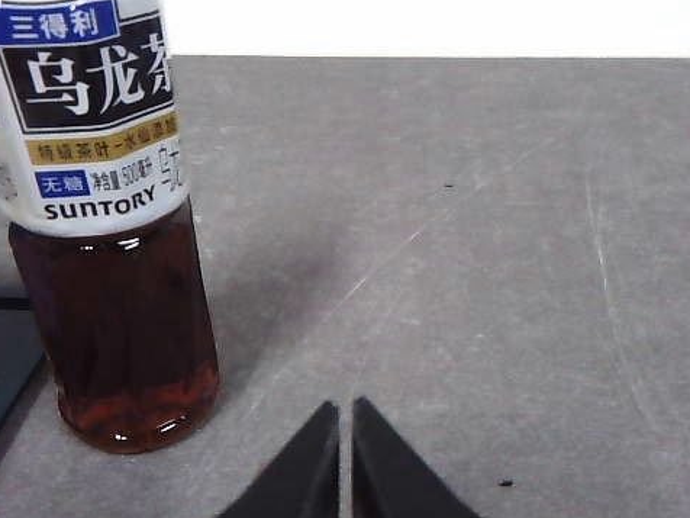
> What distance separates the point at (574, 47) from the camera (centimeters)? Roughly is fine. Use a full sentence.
From the viewpoint of this photo, the point at (574, 47) is 67 centimeters away.
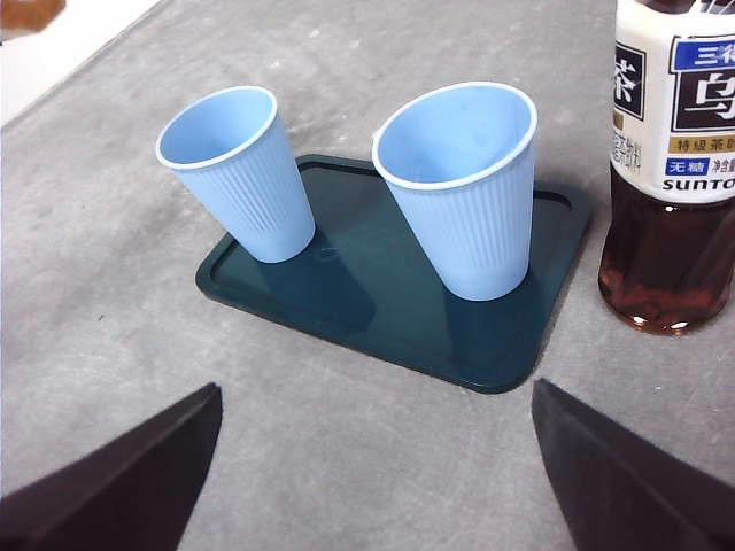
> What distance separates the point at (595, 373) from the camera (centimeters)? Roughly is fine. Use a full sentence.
From the viewpoint of this photo, the point at (595, 373) is 28 centimeters away.
